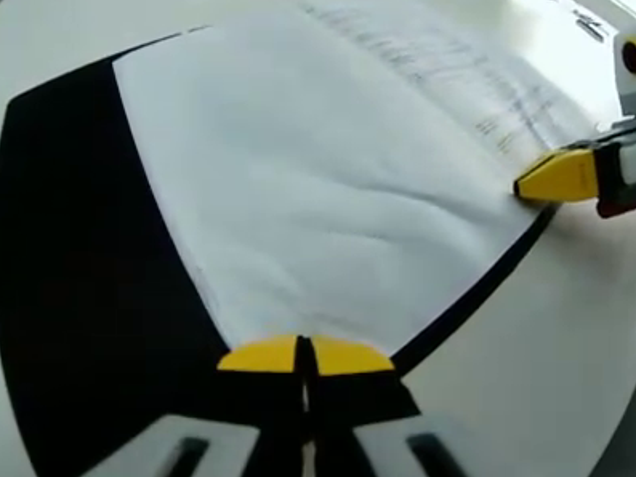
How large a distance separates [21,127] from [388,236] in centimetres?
26.8

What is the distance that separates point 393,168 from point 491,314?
0.092 m

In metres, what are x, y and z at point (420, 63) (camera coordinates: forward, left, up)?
(0.245, -0.088, 0.143)

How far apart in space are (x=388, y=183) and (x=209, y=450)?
0.487 feet

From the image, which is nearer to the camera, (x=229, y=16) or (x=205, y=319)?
(x=205, y=319)

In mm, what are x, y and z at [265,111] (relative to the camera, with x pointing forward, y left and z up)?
(195, 33, 78)

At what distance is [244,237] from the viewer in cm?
14.9

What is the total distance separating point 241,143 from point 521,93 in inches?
9.77

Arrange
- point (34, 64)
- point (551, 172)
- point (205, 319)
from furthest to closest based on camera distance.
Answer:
point (34, 64)
point (551, 172)
point (205, 319)

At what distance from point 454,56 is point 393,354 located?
0.882ft

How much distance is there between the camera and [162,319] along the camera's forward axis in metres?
0.126

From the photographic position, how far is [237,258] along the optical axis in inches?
5.65

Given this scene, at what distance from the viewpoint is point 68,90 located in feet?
0.649

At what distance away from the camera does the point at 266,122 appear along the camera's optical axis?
0.190 metres

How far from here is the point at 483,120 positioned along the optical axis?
0.211 meters

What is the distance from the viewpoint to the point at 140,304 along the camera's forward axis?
0.128 meters

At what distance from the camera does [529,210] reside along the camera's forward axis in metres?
0.170

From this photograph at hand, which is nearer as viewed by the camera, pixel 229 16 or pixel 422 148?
pixel 422 148

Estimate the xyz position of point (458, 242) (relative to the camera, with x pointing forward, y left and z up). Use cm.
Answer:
(15.6, -6.9, -0.4)

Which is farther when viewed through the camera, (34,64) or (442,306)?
(34,64)

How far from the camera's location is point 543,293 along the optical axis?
15.3 centimetres

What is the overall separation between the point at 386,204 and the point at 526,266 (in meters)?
0.088

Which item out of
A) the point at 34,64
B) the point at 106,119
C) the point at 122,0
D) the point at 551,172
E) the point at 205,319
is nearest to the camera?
the point at 205,319
